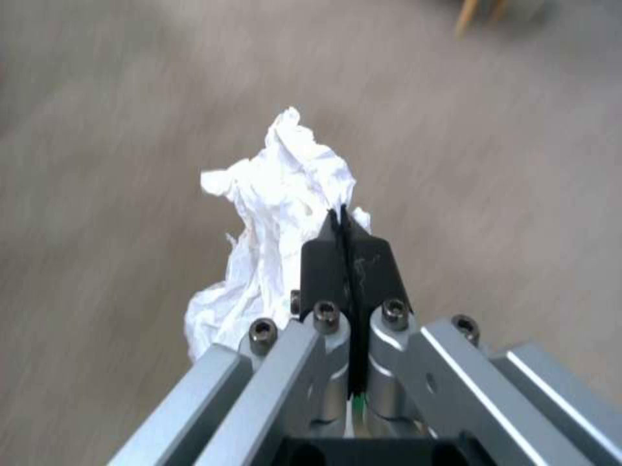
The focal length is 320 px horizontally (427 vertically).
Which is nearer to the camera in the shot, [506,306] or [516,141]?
[506,306]

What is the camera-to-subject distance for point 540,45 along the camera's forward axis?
3.879ft

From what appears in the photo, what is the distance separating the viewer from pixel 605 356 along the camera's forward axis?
18.77 inches

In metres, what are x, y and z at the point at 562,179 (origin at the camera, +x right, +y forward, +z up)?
(0.577, 0.719, 0.093)

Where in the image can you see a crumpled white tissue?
(278, 206)

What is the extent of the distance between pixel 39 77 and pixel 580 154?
133.3cm

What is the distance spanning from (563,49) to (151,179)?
57.16 inches

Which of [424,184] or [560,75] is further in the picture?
[560,75]

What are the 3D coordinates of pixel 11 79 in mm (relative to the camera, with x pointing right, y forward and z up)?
(-695, 726, 268)

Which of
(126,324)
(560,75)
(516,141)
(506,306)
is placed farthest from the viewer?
(560,75)

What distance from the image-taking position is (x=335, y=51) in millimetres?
982

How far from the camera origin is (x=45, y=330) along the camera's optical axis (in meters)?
0.42

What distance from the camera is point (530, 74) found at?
3.364 ft

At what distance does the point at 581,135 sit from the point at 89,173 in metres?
1.17

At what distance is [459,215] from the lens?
2.032 ft

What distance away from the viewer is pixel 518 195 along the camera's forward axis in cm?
67.3

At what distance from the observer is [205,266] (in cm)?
49.7

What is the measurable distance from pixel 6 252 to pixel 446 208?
74.9 centimetres
